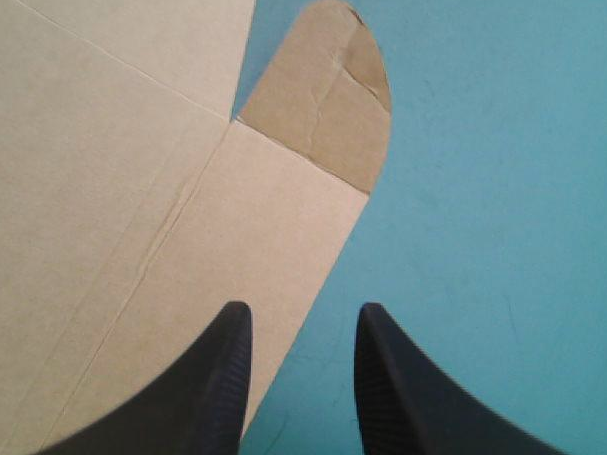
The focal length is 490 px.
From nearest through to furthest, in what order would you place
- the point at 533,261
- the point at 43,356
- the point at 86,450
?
the point at 86,450 < the point at 43,356 < the point at 533,261

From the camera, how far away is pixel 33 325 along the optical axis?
10.88 inches

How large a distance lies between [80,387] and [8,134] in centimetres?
14.7

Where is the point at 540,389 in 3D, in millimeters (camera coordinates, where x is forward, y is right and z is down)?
(328, 153, 105)

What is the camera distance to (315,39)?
1.029 ft

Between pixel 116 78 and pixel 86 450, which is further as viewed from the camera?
pixel 116 78

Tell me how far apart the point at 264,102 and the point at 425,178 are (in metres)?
0.115

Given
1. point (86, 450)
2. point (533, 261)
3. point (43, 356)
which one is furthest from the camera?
point (533, 261)

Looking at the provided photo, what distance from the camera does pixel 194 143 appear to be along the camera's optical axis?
29.6 centimetres

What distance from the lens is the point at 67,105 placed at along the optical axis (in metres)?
0.283

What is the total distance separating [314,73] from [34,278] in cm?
20.4

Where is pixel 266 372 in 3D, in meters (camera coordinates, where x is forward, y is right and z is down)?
(0.301, -0.022, 0.087)

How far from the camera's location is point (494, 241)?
32.9 cm

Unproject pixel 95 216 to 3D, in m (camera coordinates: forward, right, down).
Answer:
(0.284, -0.119, -0.006)

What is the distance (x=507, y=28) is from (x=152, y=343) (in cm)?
30.8

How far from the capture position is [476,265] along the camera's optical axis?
1.070 feet

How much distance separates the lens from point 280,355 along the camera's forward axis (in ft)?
0.992

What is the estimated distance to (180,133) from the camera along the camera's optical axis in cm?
29.5

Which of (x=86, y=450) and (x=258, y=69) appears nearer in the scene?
(x=86, y=450)

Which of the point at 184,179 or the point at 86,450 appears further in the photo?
the point at 184,179

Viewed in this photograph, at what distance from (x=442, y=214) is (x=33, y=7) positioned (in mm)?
277

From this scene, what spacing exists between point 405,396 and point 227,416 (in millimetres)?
33

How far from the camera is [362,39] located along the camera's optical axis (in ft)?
1.046
